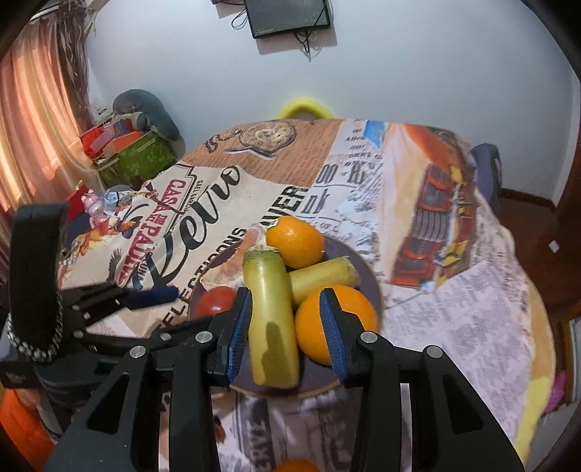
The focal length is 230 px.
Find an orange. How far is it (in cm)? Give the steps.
Position in the image: (299, 243)
Edge pixels: (276, 222), (317, 262)
Apparent span = √((317 − 276)² + (262 − 222)²) = 57 px
True span ≈ 5.7 cm
Distance = focal length × true span / apparent span = 230 × 5.7 / 57 = 23.0 cm
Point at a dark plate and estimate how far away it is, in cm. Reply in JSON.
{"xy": [317, 377], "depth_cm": 15.8}
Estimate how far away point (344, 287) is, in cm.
16.9
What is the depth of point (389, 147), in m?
0.366
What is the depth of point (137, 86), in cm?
108.8
